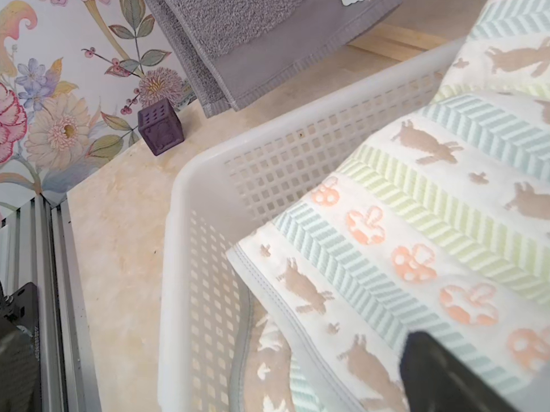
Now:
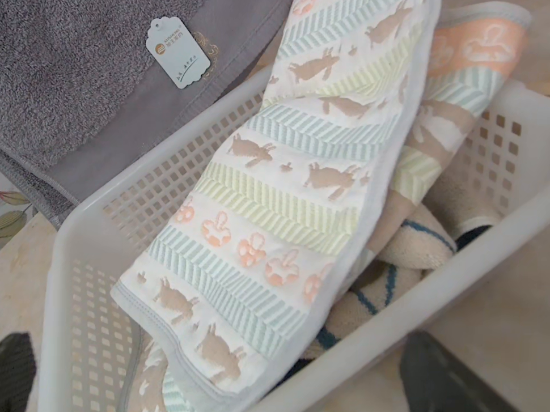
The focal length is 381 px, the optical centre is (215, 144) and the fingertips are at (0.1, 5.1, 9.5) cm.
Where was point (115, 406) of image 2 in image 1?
[227, 377]
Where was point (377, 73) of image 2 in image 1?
out of view
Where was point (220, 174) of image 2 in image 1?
[378, 163]
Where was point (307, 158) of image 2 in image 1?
[512, 174]
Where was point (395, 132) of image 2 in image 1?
out of view
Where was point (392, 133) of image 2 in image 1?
out of view
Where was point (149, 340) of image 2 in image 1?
[261, 316]
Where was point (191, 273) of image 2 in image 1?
[325, 263]
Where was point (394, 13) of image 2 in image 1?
out of view
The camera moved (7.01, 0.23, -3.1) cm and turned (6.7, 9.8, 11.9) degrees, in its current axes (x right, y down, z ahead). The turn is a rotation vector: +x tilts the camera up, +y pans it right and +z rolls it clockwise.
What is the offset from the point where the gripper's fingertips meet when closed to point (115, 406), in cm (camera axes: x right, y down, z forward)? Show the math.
In image 1: (227, 377)
Lens distortion: small
With the camera's turn undone = (227, 377) rotated by (-6.7, -9.8, -11.9) degrees = (217, 441)
Shift in x = 217 - 115 = 102 px
Pixels from centre = 217 - 215 = 2 px
Depth = (focal length * move right - pixels from centre * move ahead) / shift = (381 * 7.01 - 2 * (-3.1)) / 102 = (2670.81 - (-6.2)) / 102 = 2677.01 / 102 = 26.2 cm
Right of the camera ≈ -6.9 cm
Down from the camera ≈ 16.8 cm
Offset = (right, down, depth) - fingertips = (-6.9, 16.8, 26.2) - (0.1, 5.1, 9.5) = (-7.0, 11.7, 16.7) cm
If I closed now, would that point be between the fingertips? no
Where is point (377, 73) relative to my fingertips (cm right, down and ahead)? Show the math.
In image 1: out of view, so can't triangulate
Depth by eye ≈ 29.2 cm
Right of the camera ≈ 12.4 cm
Down from the camera ≈ -5.1 cm
Offset = (right, down, depth) - fingertips = (12.4, -5.1, 29.2) - (0.1, 5.1, 9.5) = (12.3, -10.2, 19.7) cm
If I closed now, would that point be between the fingertips? no
